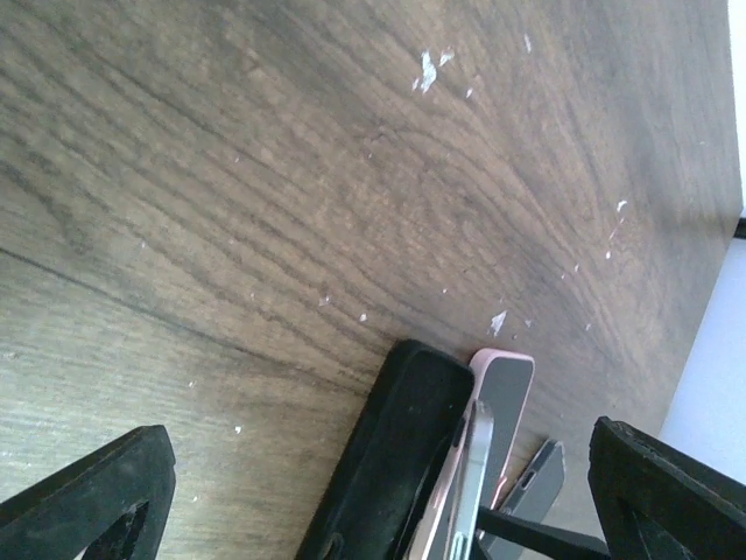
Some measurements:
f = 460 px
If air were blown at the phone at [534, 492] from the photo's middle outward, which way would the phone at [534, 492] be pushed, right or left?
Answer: right
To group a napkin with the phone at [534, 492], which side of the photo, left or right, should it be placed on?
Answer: right
